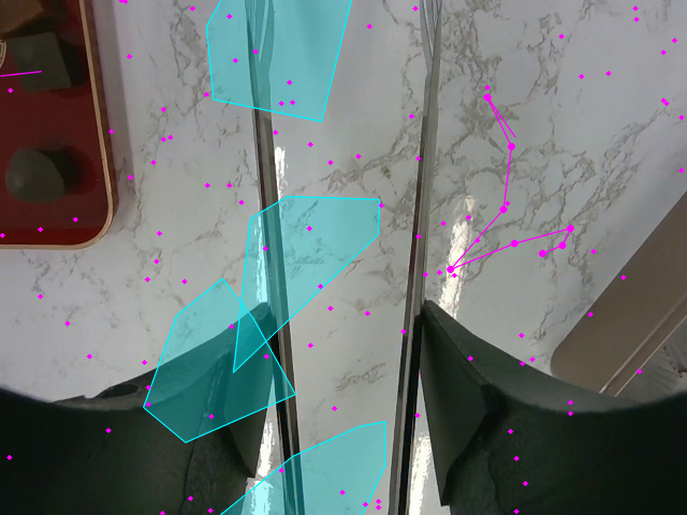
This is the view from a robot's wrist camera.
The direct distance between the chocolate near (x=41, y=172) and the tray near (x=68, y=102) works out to 0.045 m.
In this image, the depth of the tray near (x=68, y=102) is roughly 0.244 m.
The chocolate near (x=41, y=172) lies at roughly 0.235 m from the camera.
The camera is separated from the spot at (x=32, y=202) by 0.262 m.
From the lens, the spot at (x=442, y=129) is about 0.249 m away.
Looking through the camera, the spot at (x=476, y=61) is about 0.239 m away.
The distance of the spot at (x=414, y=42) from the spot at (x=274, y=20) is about 0.080 m.
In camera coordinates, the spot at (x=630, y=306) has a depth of 0.251 m.
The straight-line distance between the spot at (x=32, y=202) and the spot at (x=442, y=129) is 0.258 m.
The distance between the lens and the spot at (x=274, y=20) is 0.234 m.
